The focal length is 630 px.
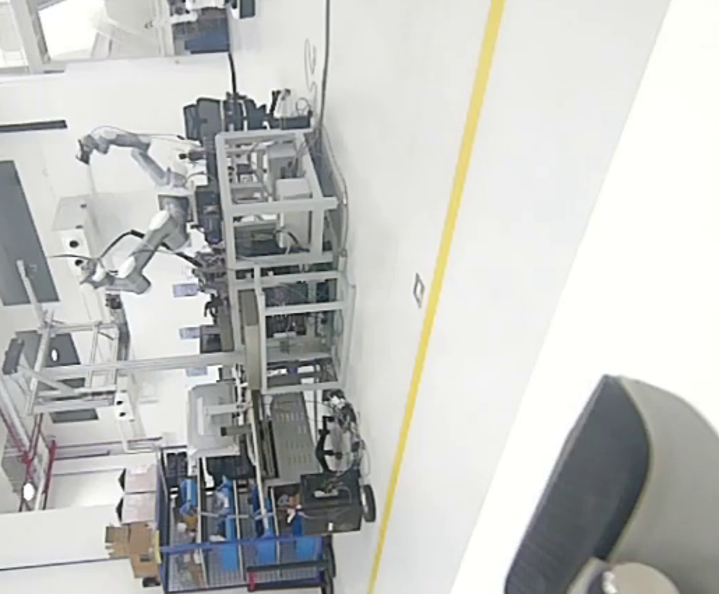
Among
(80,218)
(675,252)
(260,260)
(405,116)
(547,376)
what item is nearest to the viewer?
(675,252)

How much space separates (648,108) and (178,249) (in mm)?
4369

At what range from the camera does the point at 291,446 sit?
184.37 inches

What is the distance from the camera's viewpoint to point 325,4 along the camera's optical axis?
4.448 metres

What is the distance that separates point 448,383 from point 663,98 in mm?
2403

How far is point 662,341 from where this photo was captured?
35.6cm

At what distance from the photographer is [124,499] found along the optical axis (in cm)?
583.0

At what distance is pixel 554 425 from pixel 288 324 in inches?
178.78

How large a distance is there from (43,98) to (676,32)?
8895 mm

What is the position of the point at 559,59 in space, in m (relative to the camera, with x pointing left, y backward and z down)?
(-0.482, -1.812, -0.588)

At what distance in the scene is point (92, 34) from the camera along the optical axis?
786.2cm

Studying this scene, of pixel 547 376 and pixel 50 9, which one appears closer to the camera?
pixel 547 376

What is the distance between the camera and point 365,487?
13.832 ft

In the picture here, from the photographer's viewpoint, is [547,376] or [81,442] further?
[81,442]

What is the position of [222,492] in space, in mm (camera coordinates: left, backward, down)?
(1394, -5856, 1971)

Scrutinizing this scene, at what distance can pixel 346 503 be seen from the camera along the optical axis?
13.828 feet

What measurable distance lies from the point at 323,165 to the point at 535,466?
4446mm

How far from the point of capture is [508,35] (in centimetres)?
207.1

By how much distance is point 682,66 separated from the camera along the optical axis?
1.127 feet

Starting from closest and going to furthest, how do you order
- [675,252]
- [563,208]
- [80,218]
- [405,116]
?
[675,252] < [563,208] < [405,116] < [80,218]

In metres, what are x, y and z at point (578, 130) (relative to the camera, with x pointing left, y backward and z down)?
(-0.517, -1.740, -0.392)

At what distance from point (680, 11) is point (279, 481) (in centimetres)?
445.9
